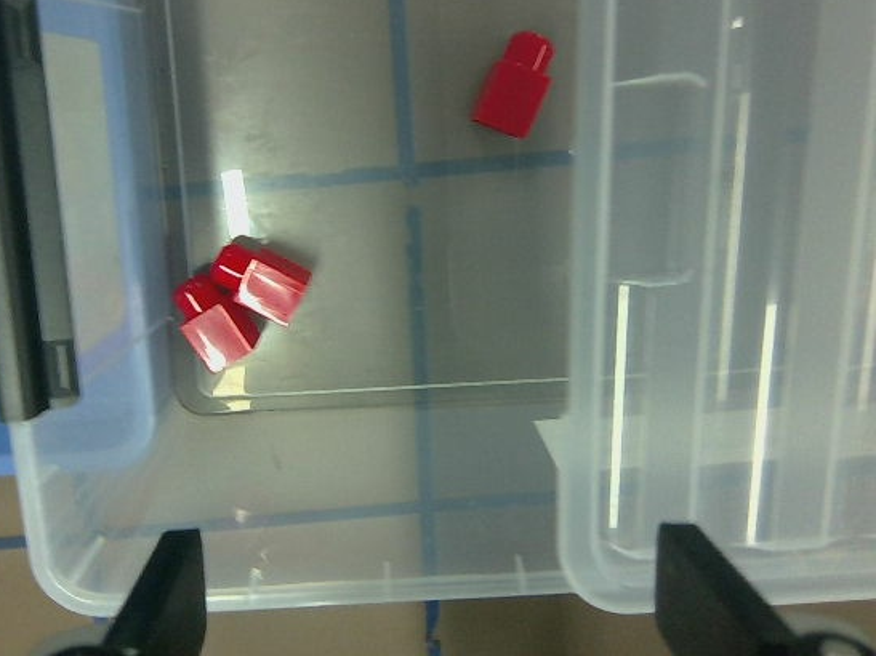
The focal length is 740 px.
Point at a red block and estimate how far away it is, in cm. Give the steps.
Pixel: (518, 84)
Endpoints: (497, 130), (537, 34)
Span in pixels = √((537 - 497)² + (130 - 34)²) = 104 px
Real span ≈ 5.8 cm
Distance = focal length × real span / span in pixels = 740 × 5.8 / 104 = 41.3 cm
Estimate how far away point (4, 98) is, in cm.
28.9
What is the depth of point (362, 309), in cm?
48.4
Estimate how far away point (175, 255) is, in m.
0.472
